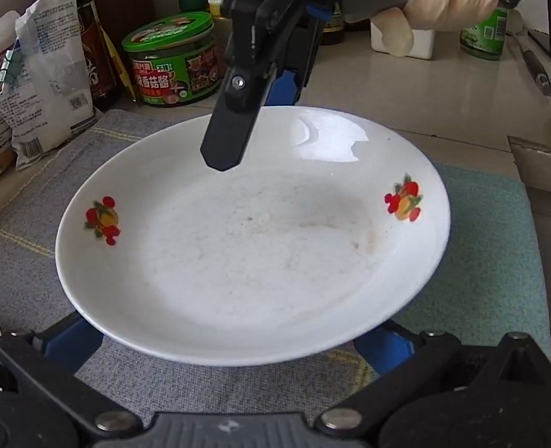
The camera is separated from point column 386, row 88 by 40.2 centimetres.
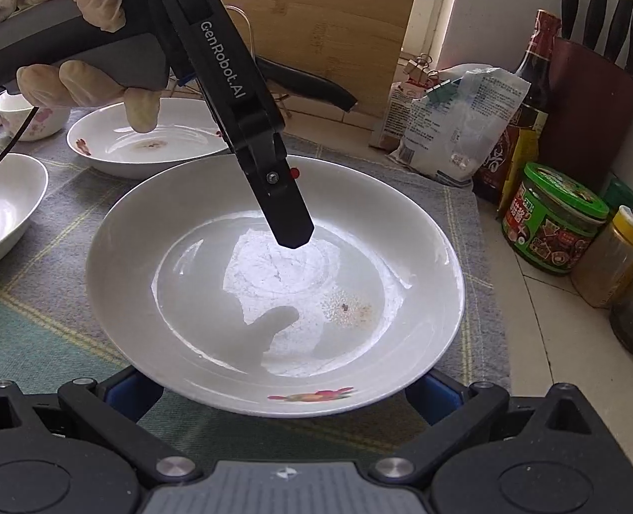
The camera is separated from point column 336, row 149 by 42.8 centimetres.
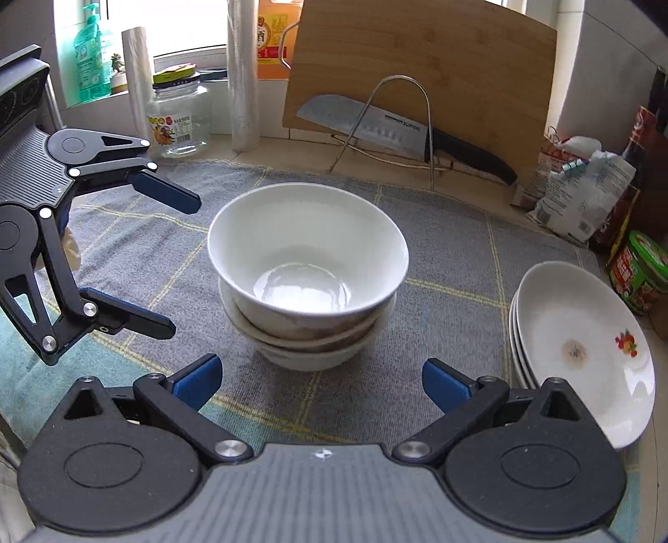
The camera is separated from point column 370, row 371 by 21.7 centimetres.
